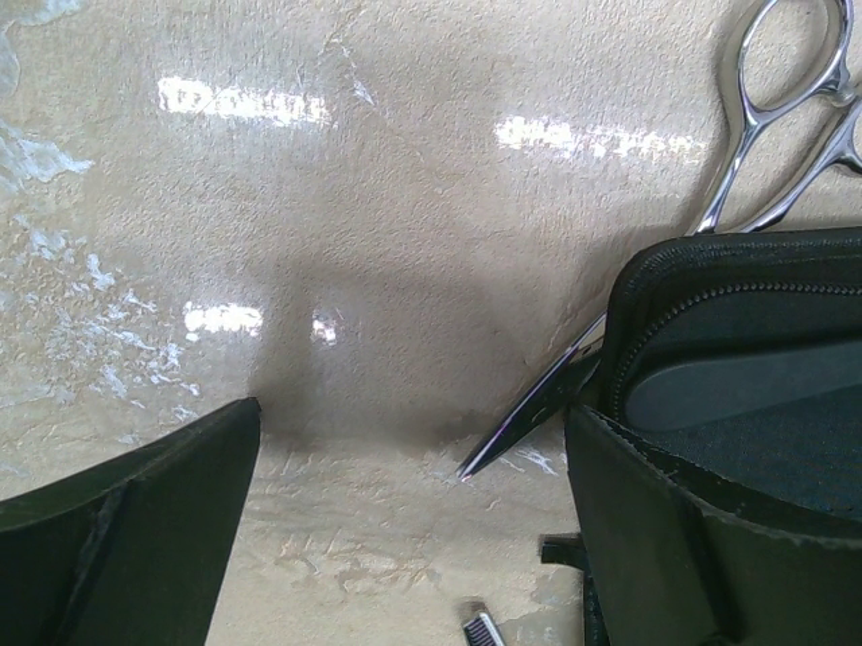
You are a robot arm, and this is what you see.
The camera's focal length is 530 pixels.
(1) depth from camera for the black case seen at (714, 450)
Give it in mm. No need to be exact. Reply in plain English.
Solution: 141 millimetres.
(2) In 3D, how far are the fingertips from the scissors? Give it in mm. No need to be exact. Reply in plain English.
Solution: It's 131 millimetres.
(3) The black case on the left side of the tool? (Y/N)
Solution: N.
